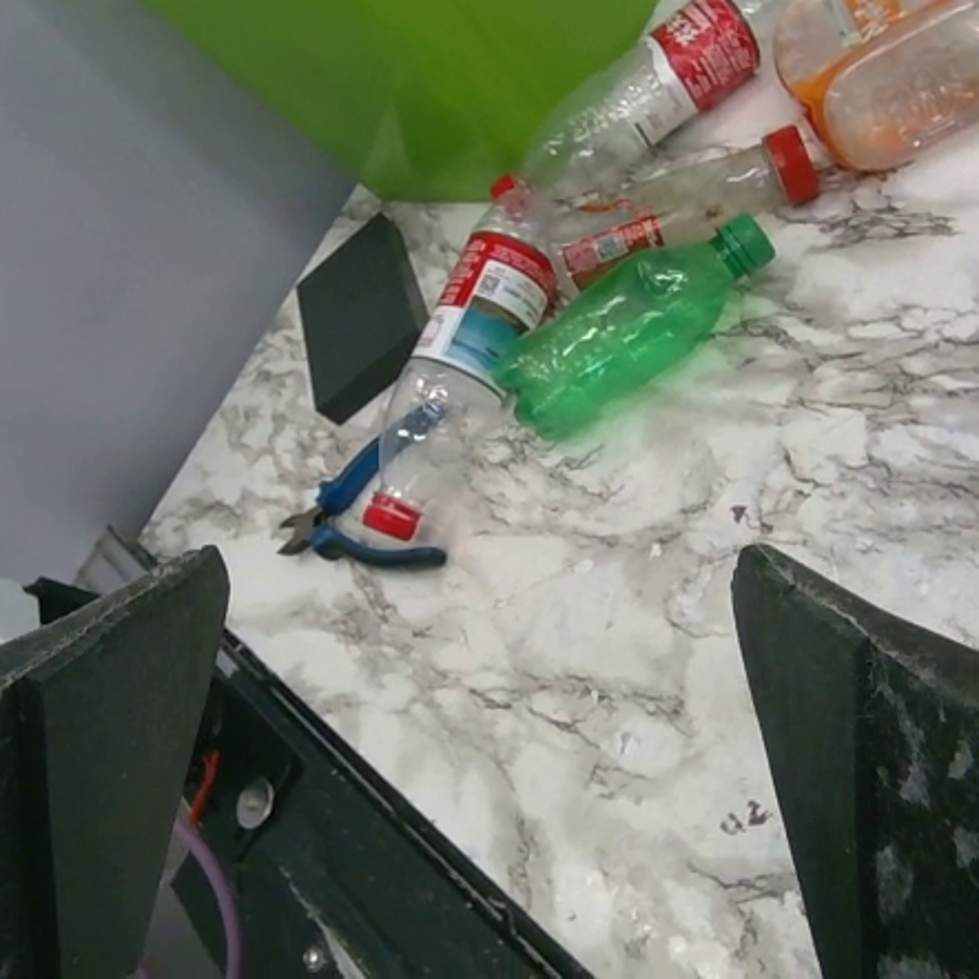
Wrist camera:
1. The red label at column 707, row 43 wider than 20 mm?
Yes
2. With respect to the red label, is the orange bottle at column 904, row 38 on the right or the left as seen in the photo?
Right
